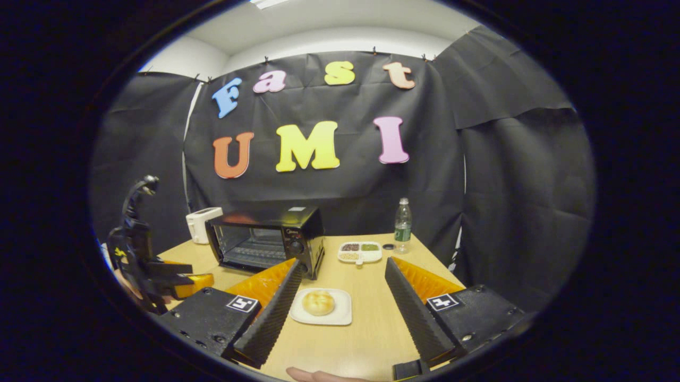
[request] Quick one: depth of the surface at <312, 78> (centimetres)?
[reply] 86.2 cm
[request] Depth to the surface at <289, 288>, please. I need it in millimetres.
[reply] 106 mm
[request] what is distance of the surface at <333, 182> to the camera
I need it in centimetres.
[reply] 89.2 cm
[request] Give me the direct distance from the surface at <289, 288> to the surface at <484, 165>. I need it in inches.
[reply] 38.5 in
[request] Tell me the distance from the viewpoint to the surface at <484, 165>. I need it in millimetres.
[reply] 640 mm
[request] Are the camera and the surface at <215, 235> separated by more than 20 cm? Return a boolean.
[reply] true
